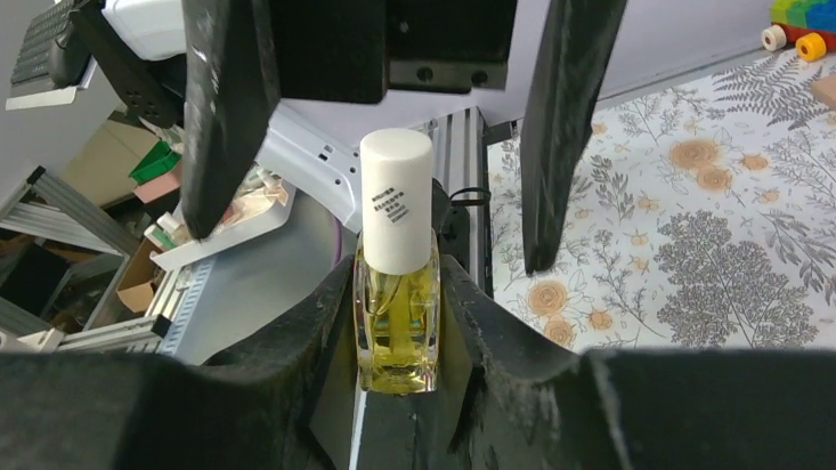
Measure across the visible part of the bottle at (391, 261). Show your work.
Real size ≈ 2.0 cm
Edge pixels: (355, 261), (438, 261)
Apparent size = 438 − 355 = 83 px
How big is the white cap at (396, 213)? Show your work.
Real size ≈ 3.3 cm
Edge pixels: (396, 129), (396, 274)
Apparent size = 274 − 129 = 145 px
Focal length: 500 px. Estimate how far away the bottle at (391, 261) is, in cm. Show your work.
Depth = focal length × real size / apparent size = 500 × 2.0 / 83 = 12.0 cm
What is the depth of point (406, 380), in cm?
12.2
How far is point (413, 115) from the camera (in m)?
0.791
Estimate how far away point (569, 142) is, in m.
0.116
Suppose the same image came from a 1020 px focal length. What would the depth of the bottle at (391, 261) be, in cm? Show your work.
Depth = focal length × real size / apparent size = 1020 × 2.0 / 83 = 24.6 cm
